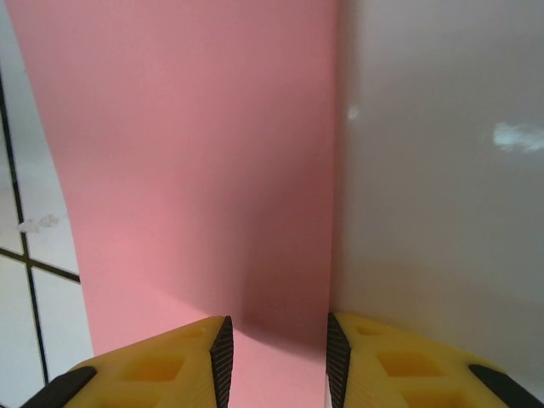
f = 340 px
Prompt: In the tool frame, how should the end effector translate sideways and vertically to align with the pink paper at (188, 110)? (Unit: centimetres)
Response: left 2.5, then up 5.6

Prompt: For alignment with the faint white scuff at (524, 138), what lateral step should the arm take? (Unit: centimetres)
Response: right 4.8

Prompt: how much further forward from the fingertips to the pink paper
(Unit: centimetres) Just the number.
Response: 2.5

